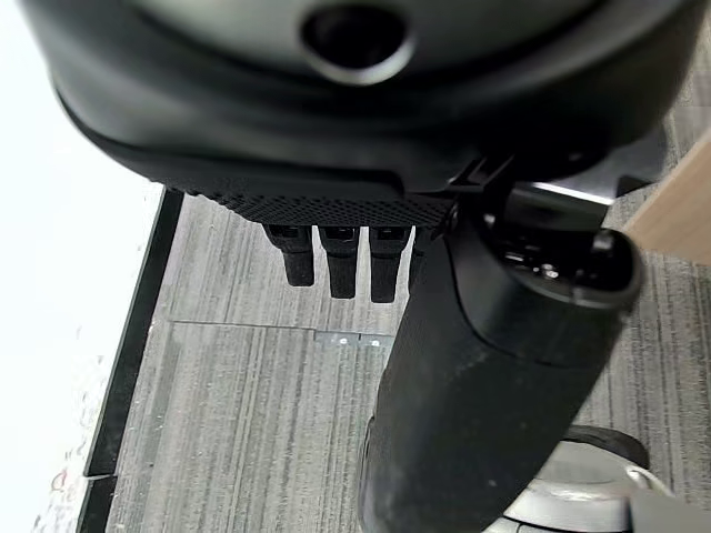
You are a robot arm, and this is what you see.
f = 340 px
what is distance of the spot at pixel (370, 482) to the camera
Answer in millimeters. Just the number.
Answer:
113
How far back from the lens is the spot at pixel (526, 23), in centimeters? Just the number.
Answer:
4.4
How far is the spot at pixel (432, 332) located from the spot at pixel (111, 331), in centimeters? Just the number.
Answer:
69.8
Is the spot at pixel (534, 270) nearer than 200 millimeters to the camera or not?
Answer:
Yes.
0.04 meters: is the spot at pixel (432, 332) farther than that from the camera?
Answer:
Yes.
